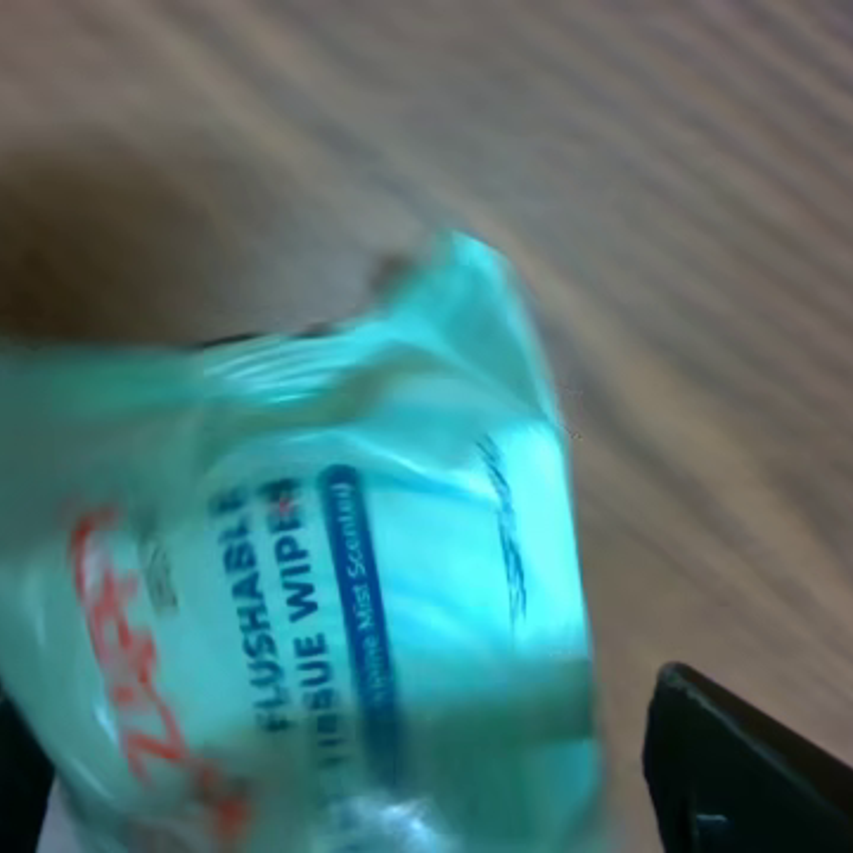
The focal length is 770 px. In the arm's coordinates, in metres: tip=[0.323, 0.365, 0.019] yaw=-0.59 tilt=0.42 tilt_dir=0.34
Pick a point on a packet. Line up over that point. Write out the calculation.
Packet: pixel (252, 520)
Where the gripper would land: (347, 705)
Offset right in the image ≈ -0.012 m
Offset up in the image ≈ 0.025 m
Image right, in the arm's axes = (cos(yaw), sin(yaw)) = (cos(-0.59), sin(-0.59)) = (0.831, -0.556)
Image up, in the arm's axes = (-sin(yaw), cos(yaw)) = (0.556, 0.831)
Move = offset right × image right + offset up × image up = -0.012 × (0.831, -0.556) + 0.025 × (0.556, 0.831) = (0.004, 0.027) m
Goal = tip + move = (0.323, 0.365) + (0.004, 0.027) = (0.327, 0.392) m
Length of the move = √(0.004² + 0.027²) = 0.027 m
Lined up before moving (within 0.02 m)? 0.027 ≥ 0.02, so no
